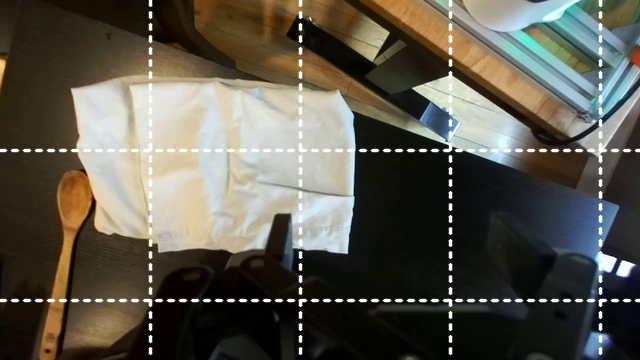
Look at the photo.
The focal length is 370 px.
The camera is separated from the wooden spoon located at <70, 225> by 536 mm.
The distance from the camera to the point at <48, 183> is 532 mm.
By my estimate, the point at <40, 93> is 514 mm from the camera.
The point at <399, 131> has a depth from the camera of 555 mm.
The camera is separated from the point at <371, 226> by 573 mm.
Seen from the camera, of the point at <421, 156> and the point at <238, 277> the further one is the point at <421, 156>.
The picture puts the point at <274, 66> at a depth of 1284 mm.
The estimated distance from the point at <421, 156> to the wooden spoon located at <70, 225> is 530 mm.
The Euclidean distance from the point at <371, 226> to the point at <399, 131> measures 153 mm.
